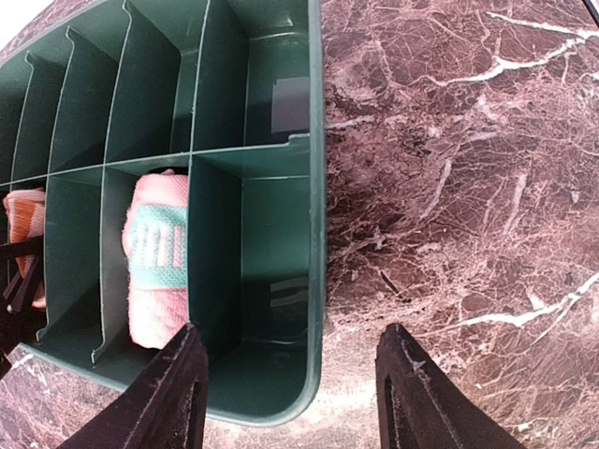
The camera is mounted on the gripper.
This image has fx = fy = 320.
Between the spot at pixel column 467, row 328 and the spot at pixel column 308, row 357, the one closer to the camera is the spot at pixel column 308, row 357.
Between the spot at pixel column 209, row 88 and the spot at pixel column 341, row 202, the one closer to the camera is the spot at pixel column 209, row 88.
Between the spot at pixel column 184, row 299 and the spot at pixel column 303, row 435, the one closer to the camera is the spot at pixel column 184, row 299.
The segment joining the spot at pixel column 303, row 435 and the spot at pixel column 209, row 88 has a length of 229 millimeters.
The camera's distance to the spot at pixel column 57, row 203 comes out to 177 millimeters.
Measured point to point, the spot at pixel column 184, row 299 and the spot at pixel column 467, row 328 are 168 millimeters apart.
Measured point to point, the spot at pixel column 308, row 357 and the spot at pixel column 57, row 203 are 187 millimeters apart.
